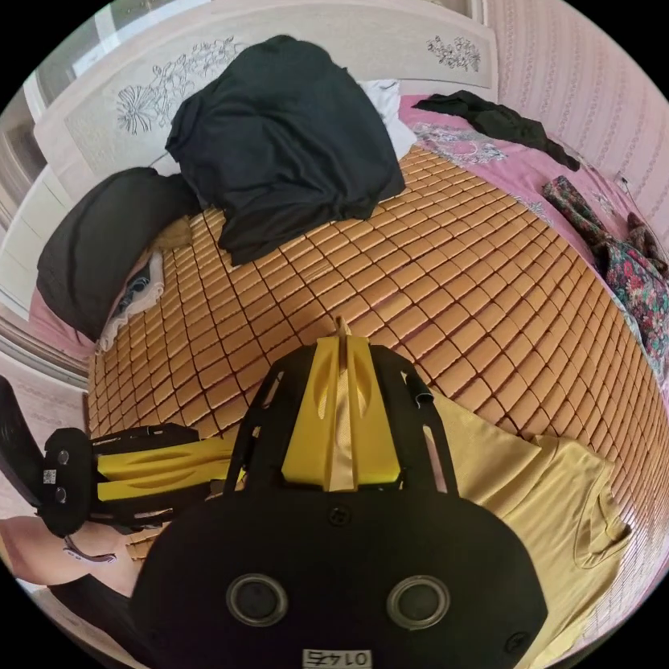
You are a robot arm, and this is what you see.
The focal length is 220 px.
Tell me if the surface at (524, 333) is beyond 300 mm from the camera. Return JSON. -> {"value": false}
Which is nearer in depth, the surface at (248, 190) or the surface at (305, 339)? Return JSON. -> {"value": "surface at (305, 339)"}
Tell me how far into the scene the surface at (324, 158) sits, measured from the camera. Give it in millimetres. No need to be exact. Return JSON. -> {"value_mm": 265}
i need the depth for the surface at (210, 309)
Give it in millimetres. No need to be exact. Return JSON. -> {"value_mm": 272}
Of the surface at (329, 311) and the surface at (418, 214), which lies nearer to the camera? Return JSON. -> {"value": "surface at (329, 311)"}
